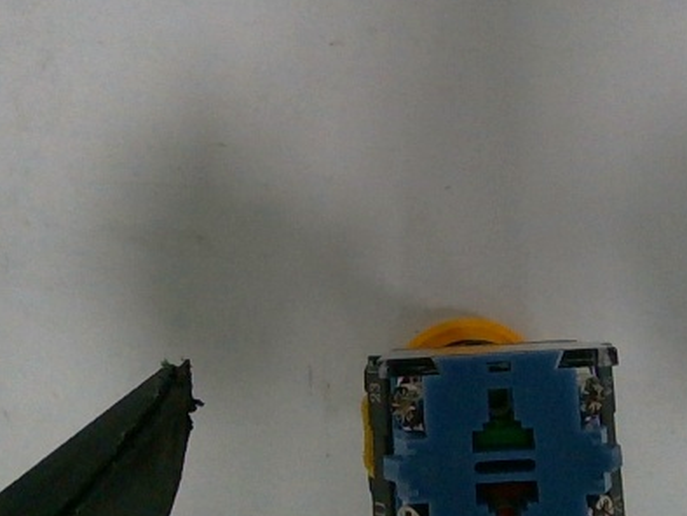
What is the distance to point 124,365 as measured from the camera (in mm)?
177

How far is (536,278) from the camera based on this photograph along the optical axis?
6.68 inches

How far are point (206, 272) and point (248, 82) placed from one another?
0.051m

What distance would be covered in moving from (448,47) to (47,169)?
10.9 cm

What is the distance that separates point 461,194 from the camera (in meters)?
0.174

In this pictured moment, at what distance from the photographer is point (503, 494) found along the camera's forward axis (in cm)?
9.3

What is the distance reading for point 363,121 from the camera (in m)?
0.179

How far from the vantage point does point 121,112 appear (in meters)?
0.185

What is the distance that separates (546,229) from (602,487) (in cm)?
9.0

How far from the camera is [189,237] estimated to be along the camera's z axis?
179 mm

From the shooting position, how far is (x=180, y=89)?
0.185 meters

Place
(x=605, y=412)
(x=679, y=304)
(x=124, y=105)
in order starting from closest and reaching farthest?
1. (x=605, y=412)
2. (x=679, y=304)
3. (x=124, y=105)

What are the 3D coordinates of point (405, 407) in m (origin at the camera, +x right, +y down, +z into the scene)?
(0.009, 0.020, 0.095)

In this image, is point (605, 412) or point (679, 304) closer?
point (605, 412)

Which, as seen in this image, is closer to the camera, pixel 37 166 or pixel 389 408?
pixel 389 408

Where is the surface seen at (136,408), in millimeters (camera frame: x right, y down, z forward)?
(-25, 19, 89)

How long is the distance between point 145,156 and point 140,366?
0.053m

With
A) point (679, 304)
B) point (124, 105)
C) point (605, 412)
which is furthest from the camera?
point (124, 105)

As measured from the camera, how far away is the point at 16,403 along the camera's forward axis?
17.9 cm

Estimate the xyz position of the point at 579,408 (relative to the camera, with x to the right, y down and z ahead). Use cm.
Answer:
(3.2, 2.0, 9.2)

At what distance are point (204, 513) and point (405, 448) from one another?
0.093 metres

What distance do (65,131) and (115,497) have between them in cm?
12.9

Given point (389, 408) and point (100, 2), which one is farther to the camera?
point (100, 2)
